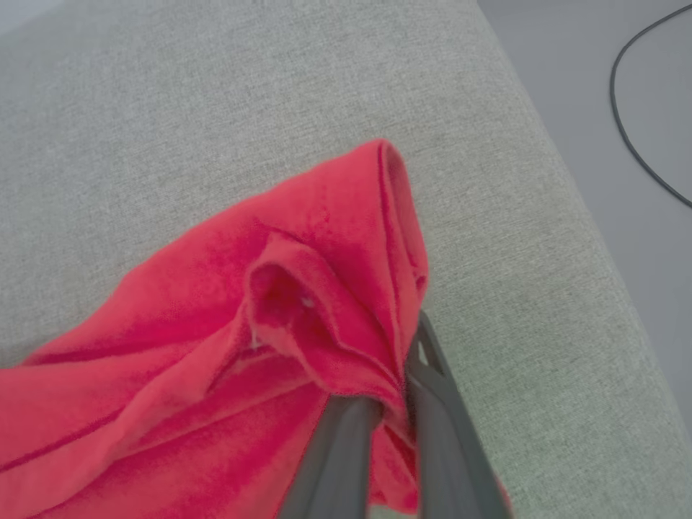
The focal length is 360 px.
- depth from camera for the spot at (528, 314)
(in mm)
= 161
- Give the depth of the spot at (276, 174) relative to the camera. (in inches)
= 7.4
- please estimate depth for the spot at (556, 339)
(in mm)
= 157
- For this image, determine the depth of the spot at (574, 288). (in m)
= 0.160
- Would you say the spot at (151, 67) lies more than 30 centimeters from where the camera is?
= no
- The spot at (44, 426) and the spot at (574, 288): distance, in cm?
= 25.8
